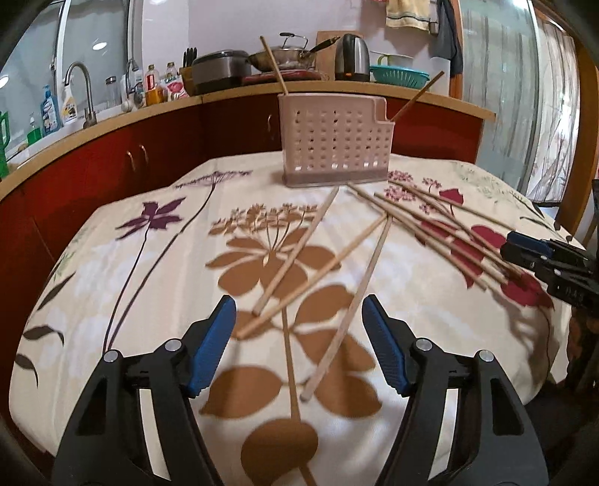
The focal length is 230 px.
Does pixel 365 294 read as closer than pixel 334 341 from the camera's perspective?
No

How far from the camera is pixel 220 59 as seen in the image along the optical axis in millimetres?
766

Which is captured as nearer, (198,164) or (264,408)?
(264,408)

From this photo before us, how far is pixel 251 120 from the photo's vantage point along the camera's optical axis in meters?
0.795

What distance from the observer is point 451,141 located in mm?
610

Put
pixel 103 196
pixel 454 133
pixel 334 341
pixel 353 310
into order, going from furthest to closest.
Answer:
1. pixel 454 133
2. pixel 103 196
3. pixel 353 310
4. pixel 334 341

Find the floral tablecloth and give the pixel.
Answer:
(150,284)

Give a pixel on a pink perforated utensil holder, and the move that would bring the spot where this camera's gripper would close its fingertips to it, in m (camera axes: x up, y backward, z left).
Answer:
(334, 146), offset (0.178, -0.193, -0.052)

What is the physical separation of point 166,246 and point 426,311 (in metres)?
0.282

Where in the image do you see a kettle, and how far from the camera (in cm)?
(352, 58), 65.4 cm

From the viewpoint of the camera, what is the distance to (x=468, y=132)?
0.561 m

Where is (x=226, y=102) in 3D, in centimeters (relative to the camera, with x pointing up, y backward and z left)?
(55.6, -77.1, 29.5)

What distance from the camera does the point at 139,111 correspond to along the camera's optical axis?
0.516m

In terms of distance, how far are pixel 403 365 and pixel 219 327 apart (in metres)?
0.076

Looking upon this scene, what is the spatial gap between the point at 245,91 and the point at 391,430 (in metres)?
0.956

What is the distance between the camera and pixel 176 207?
12.67 inches

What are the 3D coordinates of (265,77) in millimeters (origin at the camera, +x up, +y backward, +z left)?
(668, -759, 139)

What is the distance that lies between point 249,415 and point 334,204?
0.876 ft

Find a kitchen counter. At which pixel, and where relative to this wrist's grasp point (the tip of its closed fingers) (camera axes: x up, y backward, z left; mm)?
(225, 97), offset (605, -620, 296)

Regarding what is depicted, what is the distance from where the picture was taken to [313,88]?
0.645 metres

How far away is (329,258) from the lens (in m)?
0.223
